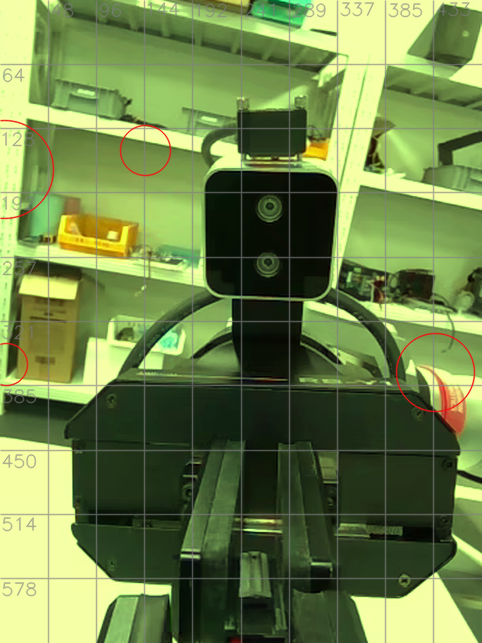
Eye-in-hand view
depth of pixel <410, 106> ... 7.7 feet
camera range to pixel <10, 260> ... 7.4 feet
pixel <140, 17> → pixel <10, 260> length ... 3.5 feet
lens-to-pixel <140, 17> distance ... 7.2 feet
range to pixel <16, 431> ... 7.2 feet
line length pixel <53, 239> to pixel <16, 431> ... 2.7 feet
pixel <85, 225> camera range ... 7.9 feet
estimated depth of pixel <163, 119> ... 7.8 feet
